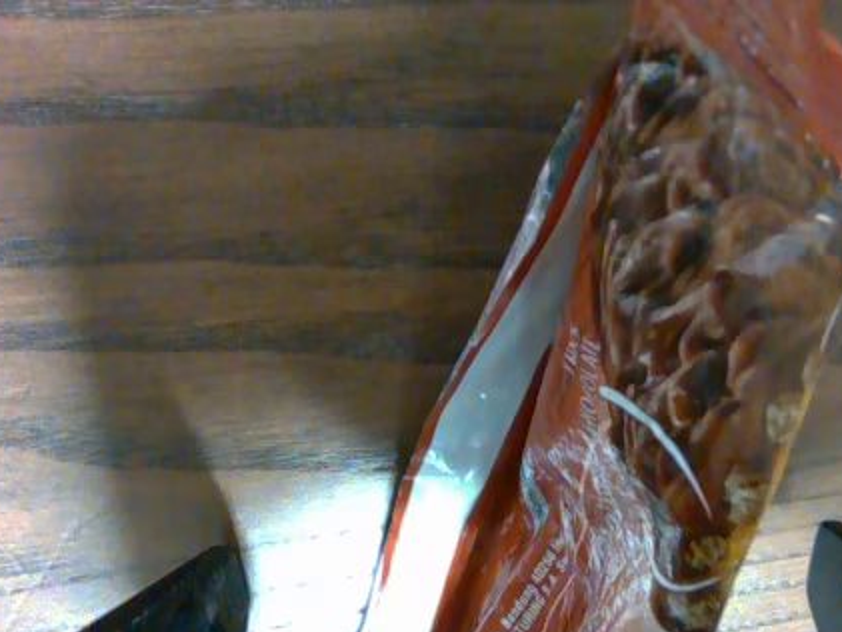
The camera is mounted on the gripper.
Camera view: the packet seen at (727,213) left or right of the gripper? Tell me briefly.
Answer:
Going by the photo, right.
vertical gripper-frame offset to the packet seen at (727,213)? Tell me briefly.
Answer:
5.7 cm up relative to the gripper axis.
what is distance of the packet seen at (727,213) to the camera
Tell me briefly.
Answer:
The depth is 6.7 cm.
